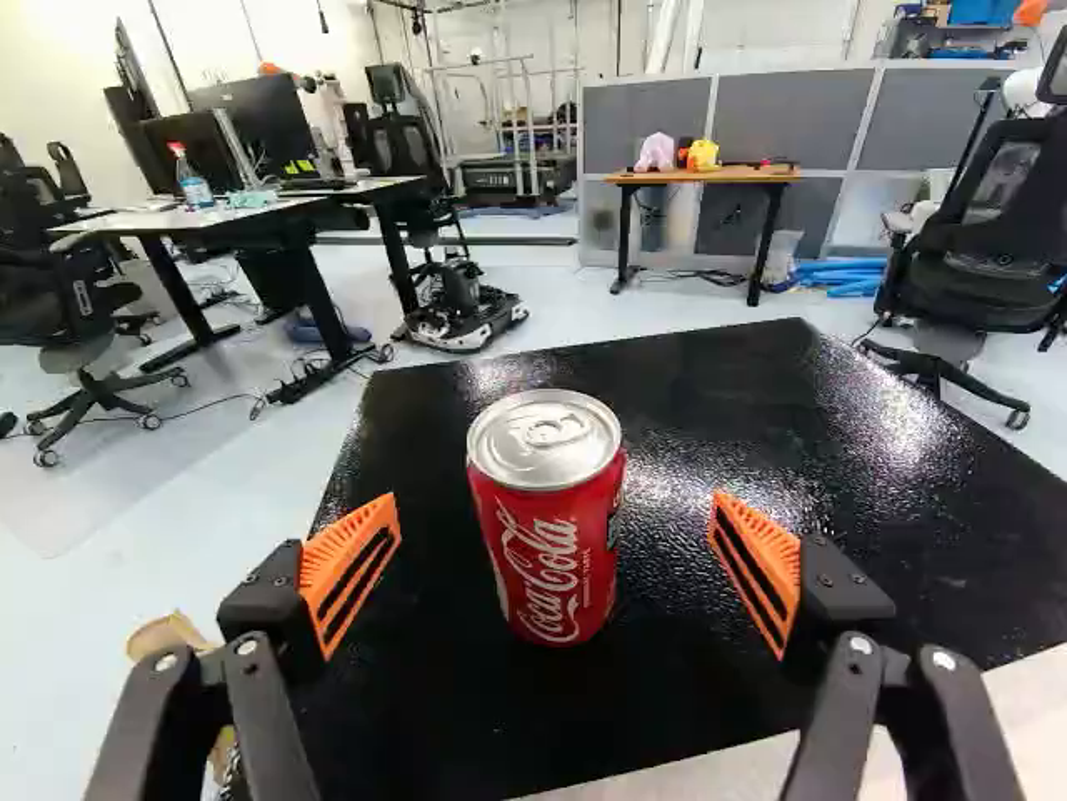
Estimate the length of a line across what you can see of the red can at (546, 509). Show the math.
Physical size ≈ 11.4 cm
Edges: (546, 389), (546, 644)
Apparent size = 644 − 389 = 255 px
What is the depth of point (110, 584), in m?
1.111
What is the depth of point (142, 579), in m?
1.122
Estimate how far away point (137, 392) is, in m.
2.017
